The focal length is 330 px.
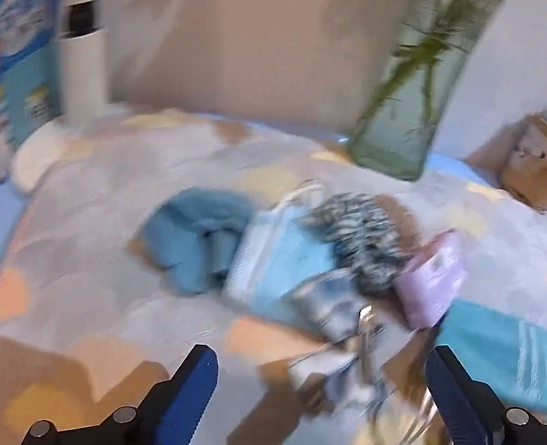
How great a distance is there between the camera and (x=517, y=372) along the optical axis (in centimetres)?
13.0

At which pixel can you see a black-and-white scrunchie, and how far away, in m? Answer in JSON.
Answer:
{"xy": [360, 237], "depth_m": 0.195}

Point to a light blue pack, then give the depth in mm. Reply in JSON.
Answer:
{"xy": [281, 258], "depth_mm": 192}

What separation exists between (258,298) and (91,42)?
0.896 ft

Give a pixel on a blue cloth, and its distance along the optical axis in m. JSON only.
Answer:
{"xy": [196, 237], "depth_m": 0.203}

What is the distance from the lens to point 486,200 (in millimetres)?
322

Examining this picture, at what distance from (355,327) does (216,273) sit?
3.38 inches

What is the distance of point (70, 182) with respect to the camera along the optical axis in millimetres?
216

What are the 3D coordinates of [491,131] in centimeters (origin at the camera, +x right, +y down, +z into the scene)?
(29.6, -13.8, 36.7)

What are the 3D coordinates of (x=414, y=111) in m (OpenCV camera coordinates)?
(0.141, -0.119, 0.301)

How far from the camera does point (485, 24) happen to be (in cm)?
21.6

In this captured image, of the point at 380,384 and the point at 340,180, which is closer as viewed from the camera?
the point at 380,384

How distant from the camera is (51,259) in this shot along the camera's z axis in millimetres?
181

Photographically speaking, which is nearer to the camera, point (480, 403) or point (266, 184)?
point (480, 403)

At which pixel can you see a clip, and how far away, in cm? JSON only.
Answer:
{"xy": [366, 348], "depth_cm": 16.6}

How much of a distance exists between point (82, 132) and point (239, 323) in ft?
0.76

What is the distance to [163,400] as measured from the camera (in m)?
0.07

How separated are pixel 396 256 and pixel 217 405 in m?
0.14

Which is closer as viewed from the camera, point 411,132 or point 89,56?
point 89,56

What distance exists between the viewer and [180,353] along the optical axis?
160mm

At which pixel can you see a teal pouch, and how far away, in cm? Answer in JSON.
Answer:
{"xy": [519, 364], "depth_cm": 13.5}

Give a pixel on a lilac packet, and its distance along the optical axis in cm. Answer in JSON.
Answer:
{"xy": [434, 279], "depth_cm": 18.5}

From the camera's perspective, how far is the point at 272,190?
26.3 centimetres
